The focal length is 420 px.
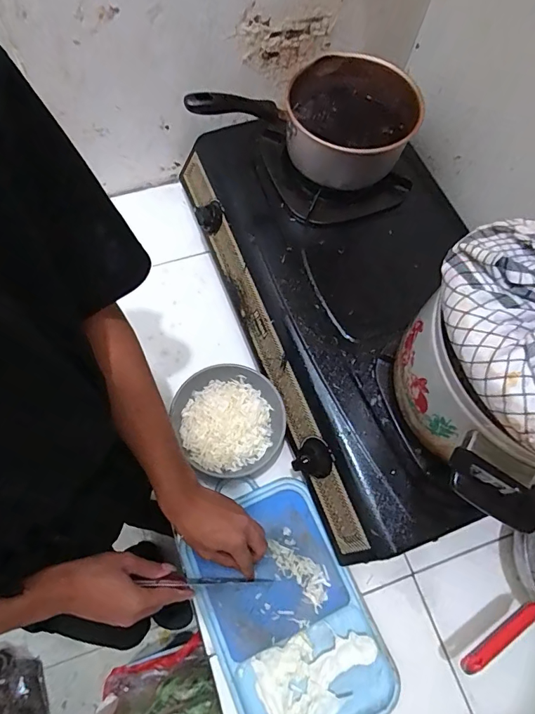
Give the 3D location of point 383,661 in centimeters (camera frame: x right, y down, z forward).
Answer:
(14.8, 39.2, 53.7)

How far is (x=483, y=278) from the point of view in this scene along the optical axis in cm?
36.1

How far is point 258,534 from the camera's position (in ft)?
1.69

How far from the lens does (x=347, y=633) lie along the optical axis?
1.749ft

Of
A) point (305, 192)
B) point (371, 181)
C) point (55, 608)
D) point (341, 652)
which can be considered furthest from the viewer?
point (305, 192)

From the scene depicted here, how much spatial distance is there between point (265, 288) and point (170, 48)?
1.172 ft

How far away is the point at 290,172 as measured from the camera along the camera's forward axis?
26.00 inches

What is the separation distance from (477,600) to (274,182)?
2.224 feet

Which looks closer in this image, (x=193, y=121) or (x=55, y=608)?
(x=55, y=608)

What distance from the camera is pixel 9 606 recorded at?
1.277 feet

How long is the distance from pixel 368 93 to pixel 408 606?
73.7 centimetres

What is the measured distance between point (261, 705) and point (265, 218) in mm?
656

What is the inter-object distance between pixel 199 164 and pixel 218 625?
688 millimetres

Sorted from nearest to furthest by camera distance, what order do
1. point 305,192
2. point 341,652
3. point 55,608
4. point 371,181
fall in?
1. point 55,608
2. point 341,652
3. point 371,181
4. point 305,192

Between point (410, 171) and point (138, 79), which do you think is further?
point (410, 171)

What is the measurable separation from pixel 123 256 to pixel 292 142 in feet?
1.18

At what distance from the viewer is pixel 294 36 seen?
643mm

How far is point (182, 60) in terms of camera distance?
60.9cm

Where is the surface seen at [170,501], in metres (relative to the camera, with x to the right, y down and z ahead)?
(-0.112, 0.167, 0.473)

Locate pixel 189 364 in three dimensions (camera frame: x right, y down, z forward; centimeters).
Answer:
(-12.6, 1.2, 66.6)

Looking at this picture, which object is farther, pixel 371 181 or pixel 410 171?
pixel 410 171

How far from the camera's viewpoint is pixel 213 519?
0.48 m

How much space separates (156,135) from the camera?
69.7 centimetres
